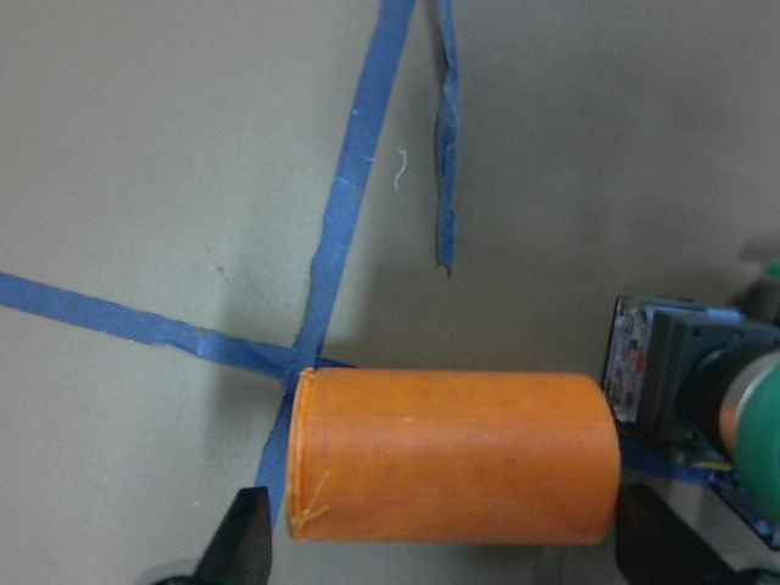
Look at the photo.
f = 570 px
If the arm must approach the plain orange cylinder @ x=451, y=453 from the side without crossing over the green button @ x=758, y=425 in the image, should it come from the left or right?
[A] left
[B] right
A
If the plain orange cylinder @ x=451, y=453 shifted slightly right in the frame, would the horizontal distance between the plain orange cylinder @ x=451, y=453 and the green button @ x=758, y=425 shrink?
[A] yes
[B] no
A
